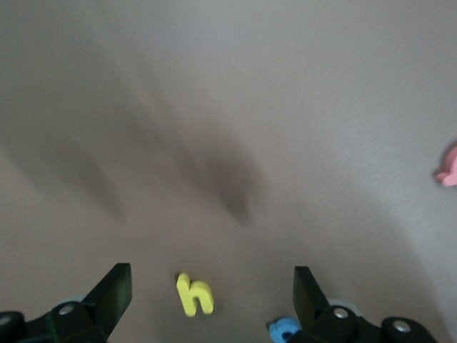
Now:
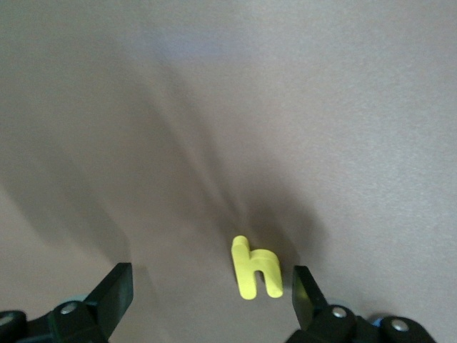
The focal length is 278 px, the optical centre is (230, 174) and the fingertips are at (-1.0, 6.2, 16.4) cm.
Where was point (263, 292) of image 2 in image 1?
[200, 311]
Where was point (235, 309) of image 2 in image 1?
[182, 323]
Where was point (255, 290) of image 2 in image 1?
[195, 310]
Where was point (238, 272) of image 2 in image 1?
[182, 298]
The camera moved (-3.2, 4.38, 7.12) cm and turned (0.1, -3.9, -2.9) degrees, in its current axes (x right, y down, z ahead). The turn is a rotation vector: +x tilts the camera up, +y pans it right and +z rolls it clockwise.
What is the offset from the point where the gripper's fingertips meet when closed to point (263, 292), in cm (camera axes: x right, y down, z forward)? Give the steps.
Same point in image 1: (200, 311)
Lens distortion: small
Corrected for the turn = (200, 311) rotated by (-0.1, 3.9, 2.9) degrees = (212, 310)
Parallax in x = 212 - 263 = -51 px
Pixels from centre = 212 - 230 = -18 px
Depth = (focal length * move right - pixels from centre * move ahead) / parallax = (278 * (-3.2) - (-18) * 7.12) / (-51) = (-889.6 - (-128.16)) / (-51) = -761.44 / (-51) = 14.9 cm
Right of the camera = (x - centre x) * depth / focal length = (263 - 230) * 14.9 / 278 = 1.8 cm
Down from the camera = (y - centre y) * depth / focal length = (292 - 174) * 14.9 / 278 = 6.3 cm
From the fingertips = (right, down, depth) - fingertips = (1.8, 6.3, 14.9) - (-1.0, 6.2, 16.4) = (2.8, 0.1, -1.5) cm
Is that point where the fingertips would close? maybe
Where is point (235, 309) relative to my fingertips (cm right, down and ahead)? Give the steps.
Same point in image 1: (182, 323)
Lens distortion: small
Corrected for the turn = (182, 323) rotated by (-0.1, 3.9, 2.9) degrees = (194, 320)
Parallax in x = 194 - 235 = -41 px
Pixels from centre = 194 - 230 = -36 px
Depth = (focal length * move right - pixels from centre * move ahead) / parallax = (278 * (-3.2) - (-36) * 7.12) / (-41) = (-889.6 - (-256.32)) / (-41) = -633.28 / (-41) = 15.4 cm
Right of the camera = (x - centre x) * depth / focal length = (235 - 230) * 15.4 / 278 = 0.3 cm
Down from the camera = (y - centre y) * depth / focal length = (309 - 174) * 15.4 / 278 = 7.5 cm
From the fingertips = (right, down, depth) - fingertips = (0.3, 7.5, 15.4) - (-1.0, 6.2, 16.4) = (1.3, 1.3, -1.0) cm
Is that point where the fingertips would close? maybe
